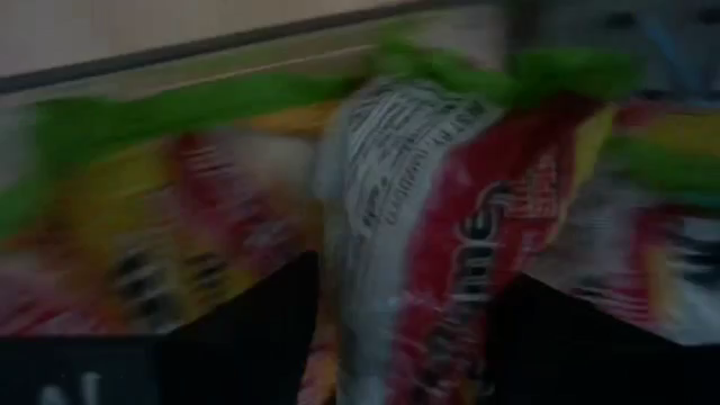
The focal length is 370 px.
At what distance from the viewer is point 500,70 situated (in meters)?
0.163

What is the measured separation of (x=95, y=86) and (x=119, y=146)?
0.077ft

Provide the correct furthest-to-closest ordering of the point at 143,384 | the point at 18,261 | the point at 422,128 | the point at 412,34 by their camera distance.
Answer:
the point at 412,34 > the point at 18,261 > the point at 422,128 > the point at 143,384

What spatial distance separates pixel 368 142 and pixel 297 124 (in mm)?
41

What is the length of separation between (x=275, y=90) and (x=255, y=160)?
0.026 metres

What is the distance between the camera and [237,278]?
0.399 ft

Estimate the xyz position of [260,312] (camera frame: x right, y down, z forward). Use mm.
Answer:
(-19, 20, 67)

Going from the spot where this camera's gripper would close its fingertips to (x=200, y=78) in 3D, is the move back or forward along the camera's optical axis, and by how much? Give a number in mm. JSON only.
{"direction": "forward", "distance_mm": 21}

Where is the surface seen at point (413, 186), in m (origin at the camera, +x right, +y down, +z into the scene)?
(0.012, -0.005, 0.086)

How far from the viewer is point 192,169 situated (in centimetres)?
12.2

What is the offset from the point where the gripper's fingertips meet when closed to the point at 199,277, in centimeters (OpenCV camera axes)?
(-6.4, 0.5, 1.1)

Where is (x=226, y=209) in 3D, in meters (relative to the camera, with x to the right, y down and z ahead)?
(-0.046, 0.001, 0.123)

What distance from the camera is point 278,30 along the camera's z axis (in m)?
0.134

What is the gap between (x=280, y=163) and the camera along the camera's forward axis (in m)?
0.127

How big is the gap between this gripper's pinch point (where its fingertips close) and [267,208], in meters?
0.049

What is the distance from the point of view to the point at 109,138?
120 mm

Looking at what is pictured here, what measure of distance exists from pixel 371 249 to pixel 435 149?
2.9 cm

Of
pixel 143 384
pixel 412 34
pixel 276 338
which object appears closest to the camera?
pixel 143 384

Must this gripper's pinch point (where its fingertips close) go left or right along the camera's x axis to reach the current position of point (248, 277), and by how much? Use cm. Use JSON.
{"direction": "left", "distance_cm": 4.8}

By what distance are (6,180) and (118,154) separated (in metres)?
0.035

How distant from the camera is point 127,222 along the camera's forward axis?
0.119 m

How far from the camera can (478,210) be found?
8.4 centimetres

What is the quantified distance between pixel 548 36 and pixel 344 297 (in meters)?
0.147

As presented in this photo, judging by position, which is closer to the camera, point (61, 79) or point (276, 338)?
point (276, 338)

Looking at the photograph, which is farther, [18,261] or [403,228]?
[18,261]

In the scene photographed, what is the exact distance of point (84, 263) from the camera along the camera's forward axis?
11.5cm

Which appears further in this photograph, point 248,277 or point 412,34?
point 412,34
